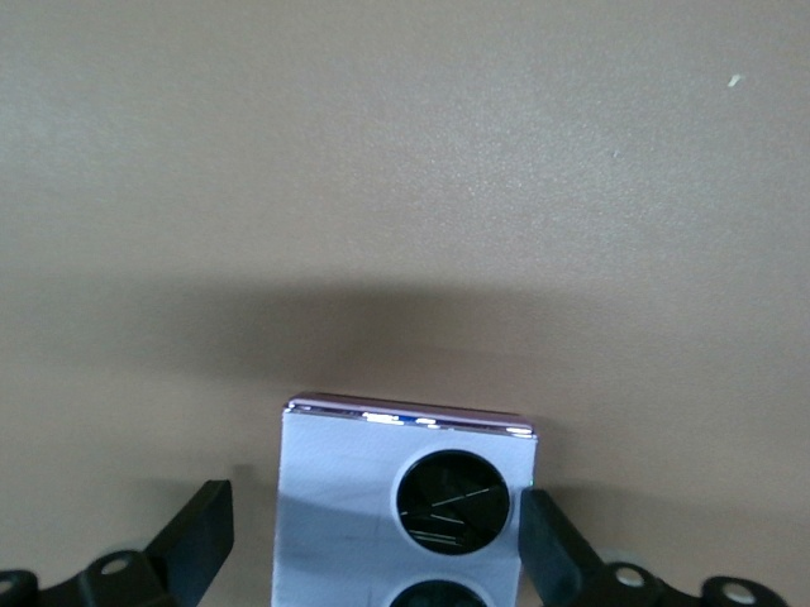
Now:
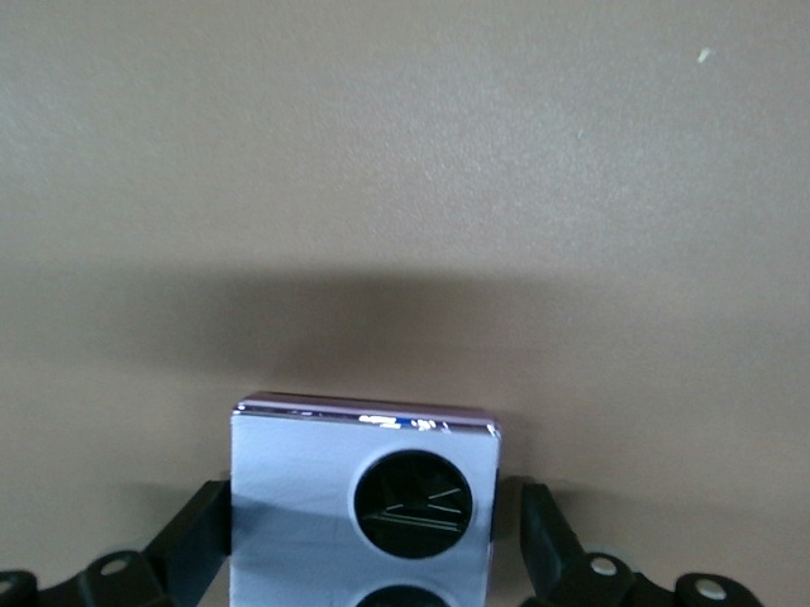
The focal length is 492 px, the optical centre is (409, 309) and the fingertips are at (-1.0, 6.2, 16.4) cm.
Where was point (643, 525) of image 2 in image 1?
[673, 526]
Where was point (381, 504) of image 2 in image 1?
[422, 501]
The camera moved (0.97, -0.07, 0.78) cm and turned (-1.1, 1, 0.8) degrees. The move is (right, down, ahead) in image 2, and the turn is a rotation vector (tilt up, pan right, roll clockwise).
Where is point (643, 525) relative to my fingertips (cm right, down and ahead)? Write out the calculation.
Match in image 1: (673, 526)
Lens distortion: small
Without the rotation = (673, 526) rotated by (1.1, -1, -0.8) degrees = (663, 509)
Disparity in x = 663 - 643 = 20 px
Pixels from centre = 663 - 409 = 254 px
Depth = (focal length × move right - pixels from centre × move ahead) / disparity = (492 × 0.97 - 254 × 0.78) / 20 = (477.24 - 198.12) / 20 = 279.12 / 20 = 14.0 cm
Right of the camera = (x - centre x) × depth / focal length = (643 - 409) × 14.0 / 492 = 6.7 cm
Down from the camera = (y - centre y) × depth / focal length = (525 - 309) × 14.0 / 492 = 6.1 cm
From the fingertips = (right, down, depth) - fingertips = (6.7, 6.1, 14.0) - (-1.0, 6.2, 16.4) = (7.7, -0.1, -2.4) cm
Between the fingers? no
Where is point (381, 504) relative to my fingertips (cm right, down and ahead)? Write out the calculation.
Match in image 1: (422, 501)
Lens distortion: small
Without the rotation = (422, 501) rotated by (1.1, -1, -0.8) degrees = (416, 490)
Disparity in x = 416 - 381 = 35 px
Pixels from centre = 416 - 409 = 7 px
Depth = (focal length × move right - pixels from centre × move ahead) / disparity = (492 × 0.97 - 7 × 0.78) / 35 = (477.24 - 5.46) / 35 = 471.78 / 35 = 13.5 cm
Right of the camera = (x - centre x) × depth / focal length = (381 - 409) × 13.5 / 492 = -0.8 cm
Down from the camera = (y - centre y) × depth / focal length = (504 - 309) × 13.5 / 492 = 5.4 cm
From the fingertips = (right, down, depth) - fingertips = (-0.8, 5.4, 13.5) - (-1.0, 6.2, 16.4) = (0.2, -0.8, -2.9) cm
Between the fingers? maybe
